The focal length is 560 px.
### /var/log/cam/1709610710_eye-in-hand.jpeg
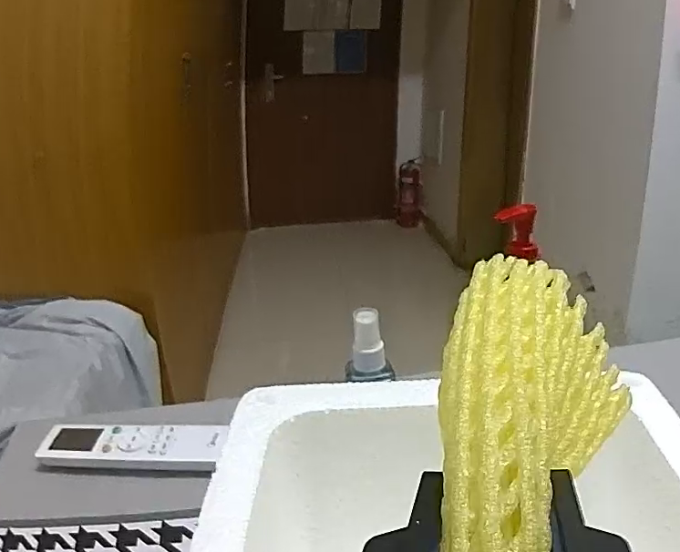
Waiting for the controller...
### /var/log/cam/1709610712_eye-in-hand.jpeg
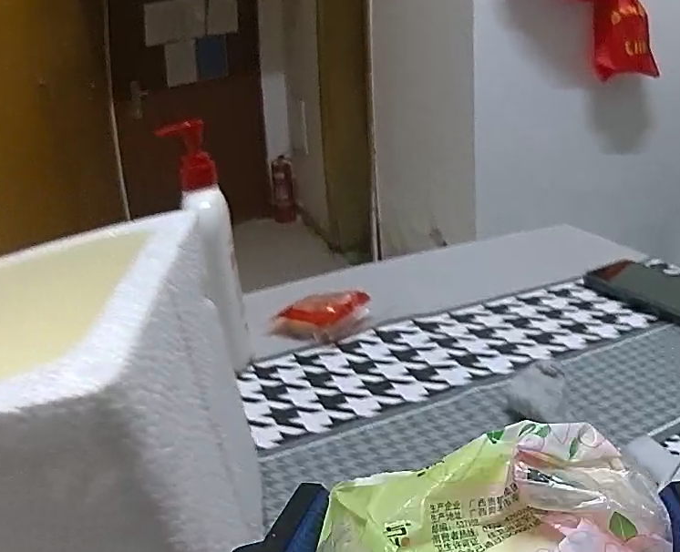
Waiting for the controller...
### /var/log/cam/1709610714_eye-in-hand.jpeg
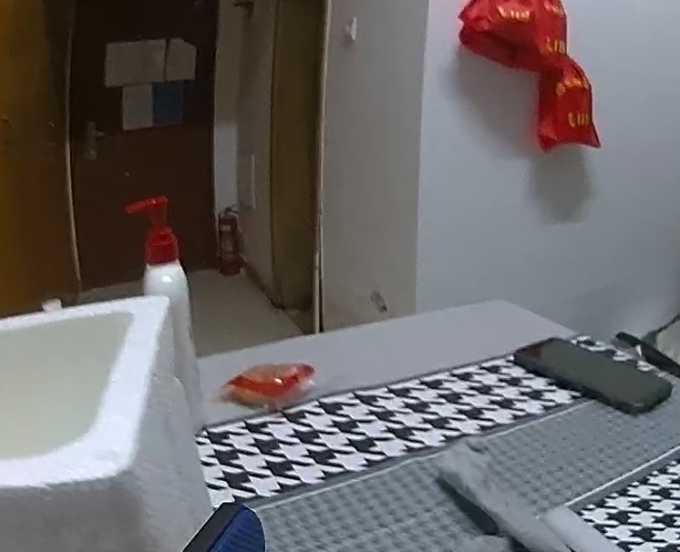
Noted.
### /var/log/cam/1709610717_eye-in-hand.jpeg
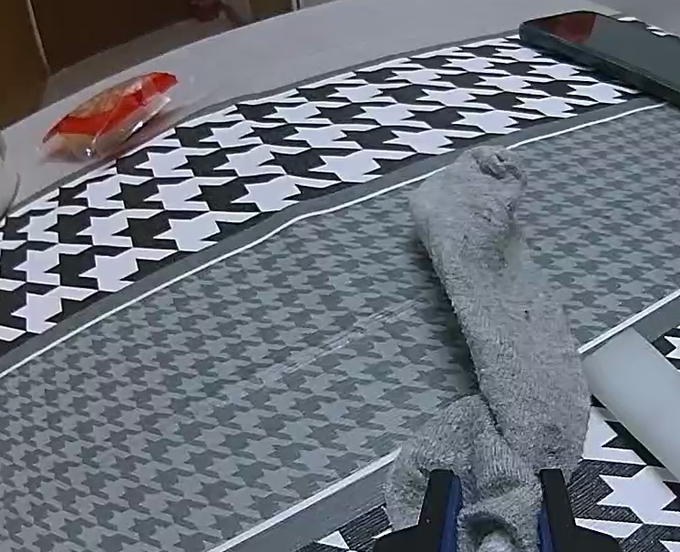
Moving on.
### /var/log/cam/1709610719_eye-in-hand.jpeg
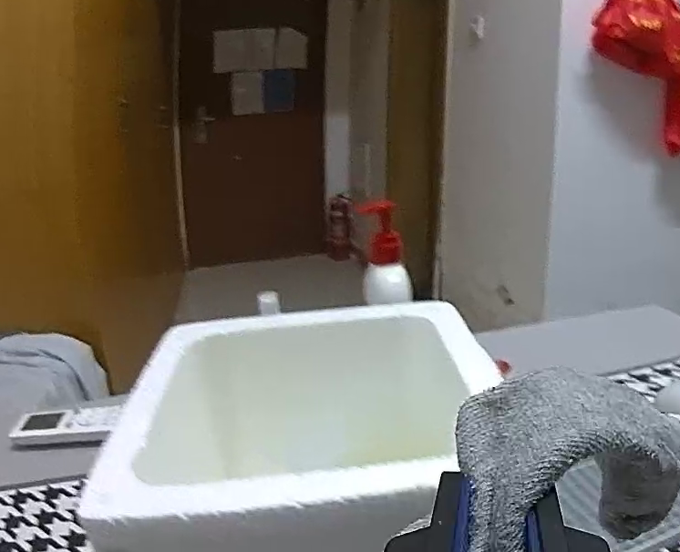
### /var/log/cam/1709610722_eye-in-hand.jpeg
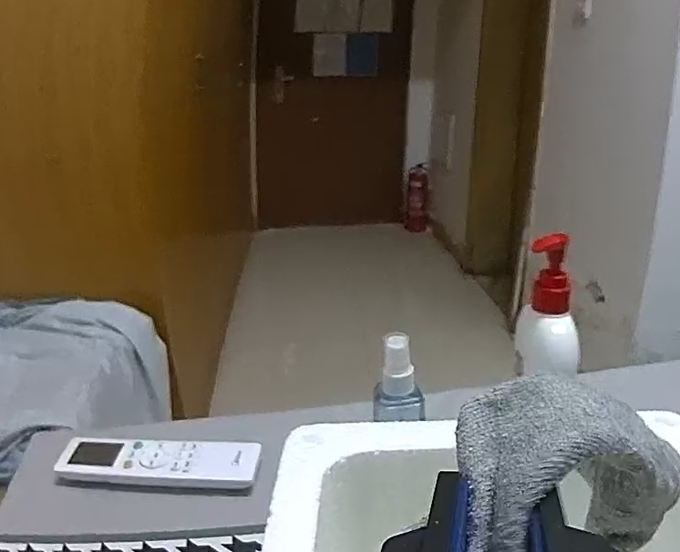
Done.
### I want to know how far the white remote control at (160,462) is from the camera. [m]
about 0.43m

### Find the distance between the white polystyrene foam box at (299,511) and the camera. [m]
about 0.18m

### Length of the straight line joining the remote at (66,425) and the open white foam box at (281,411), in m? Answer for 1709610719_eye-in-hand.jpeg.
about 0.32m

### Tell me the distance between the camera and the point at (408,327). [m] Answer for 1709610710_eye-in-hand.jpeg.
about 2.39m

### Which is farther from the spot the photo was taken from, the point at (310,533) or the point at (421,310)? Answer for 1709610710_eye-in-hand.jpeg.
the point at (421,310)

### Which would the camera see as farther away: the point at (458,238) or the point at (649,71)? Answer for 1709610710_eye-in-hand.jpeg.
the point at (458,238)

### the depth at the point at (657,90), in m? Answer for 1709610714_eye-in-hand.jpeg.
about 1.75m

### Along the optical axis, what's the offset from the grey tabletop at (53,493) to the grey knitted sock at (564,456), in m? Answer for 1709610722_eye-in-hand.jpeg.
about -0.32m

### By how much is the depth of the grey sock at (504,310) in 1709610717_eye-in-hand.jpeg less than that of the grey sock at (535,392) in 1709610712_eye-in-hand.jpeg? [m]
0.17m

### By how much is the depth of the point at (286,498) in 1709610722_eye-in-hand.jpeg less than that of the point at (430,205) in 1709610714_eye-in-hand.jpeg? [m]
1.35m

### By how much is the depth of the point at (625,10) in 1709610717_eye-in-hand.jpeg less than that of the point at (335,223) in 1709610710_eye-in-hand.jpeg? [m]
2.56m

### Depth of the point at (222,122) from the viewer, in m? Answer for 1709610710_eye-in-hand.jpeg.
about 2.82m

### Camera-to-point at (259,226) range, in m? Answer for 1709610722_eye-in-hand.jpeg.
about 3.96m

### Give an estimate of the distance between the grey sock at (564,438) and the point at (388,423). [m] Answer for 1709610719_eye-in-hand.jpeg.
about 0.24m

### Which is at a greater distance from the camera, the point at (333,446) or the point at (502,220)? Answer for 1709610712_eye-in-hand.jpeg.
the point at (502,220)

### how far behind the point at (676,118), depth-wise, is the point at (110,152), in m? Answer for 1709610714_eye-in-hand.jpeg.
about 1.77m

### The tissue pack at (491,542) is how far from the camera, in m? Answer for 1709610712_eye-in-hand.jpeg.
about 0.09m

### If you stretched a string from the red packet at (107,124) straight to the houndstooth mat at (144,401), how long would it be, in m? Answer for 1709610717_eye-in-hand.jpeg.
about 0.18m

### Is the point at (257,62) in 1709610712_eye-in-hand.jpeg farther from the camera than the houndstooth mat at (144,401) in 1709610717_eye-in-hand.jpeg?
yes

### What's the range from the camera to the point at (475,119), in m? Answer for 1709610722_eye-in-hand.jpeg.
about 2.73m

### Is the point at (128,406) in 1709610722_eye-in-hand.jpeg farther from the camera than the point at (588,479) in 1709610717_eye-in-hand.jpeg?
yes

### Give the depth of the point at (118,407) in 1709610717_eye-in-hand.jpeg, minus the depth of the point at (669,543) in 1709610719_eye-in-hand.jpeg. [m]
-0.14m

